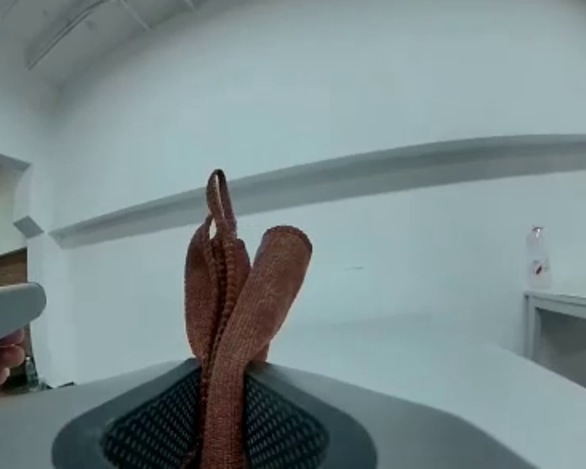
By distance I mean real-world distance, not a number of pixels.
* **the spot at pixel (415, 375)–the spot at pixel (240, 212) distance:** 119.3 centimetres
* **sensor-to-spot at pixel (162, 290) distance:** 127.8 centimetres
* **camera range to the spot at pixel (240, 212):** 126.9 centimetres
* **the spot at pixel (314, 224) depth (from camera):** 120.7 centimetres
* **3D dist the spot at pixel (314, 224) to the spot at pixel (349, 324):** 50.1 centimetres
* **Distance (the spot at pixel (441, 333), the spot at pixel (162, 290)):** 150.1 centimetres
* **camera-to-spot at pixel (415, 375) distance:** 105.1 centimetres
